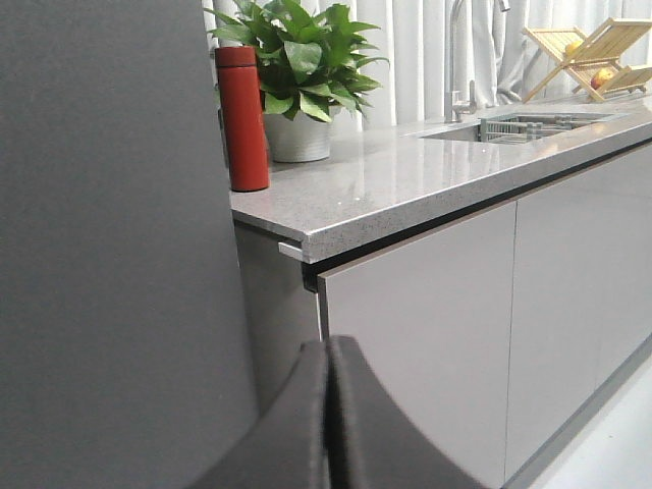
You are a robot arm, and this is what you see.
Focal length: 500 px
Operator: which is deeper point (x=651, y=168) or point (x=422, y=474)
Tell me briefly.
Robot: point (x=651, y=168)
Operator: Please determine whether point (x=302, y=133) is closer to the camera than point (x=55, y=436). Return a boolean.
Robot: False
Operator: depth from camera for point (x=160, y=365)
Tell me briefly.
Robot: It's roughly 55.6 centimetres from the lens.
Operator: What's the depth to point (x=373, y=295)? Tell me briefly.
Robot: Estimated at 74.5 centimetres.
Operator: How far back from the lens is point (x=162, y=450)? Tell me briefly.
Robot: Around 57.3 centimetres.
Operator: what is distance between point (x=651, y=168) and point (x=160, y=365)
Tell me briefly.
Robot: 146.8 centimetres or so.
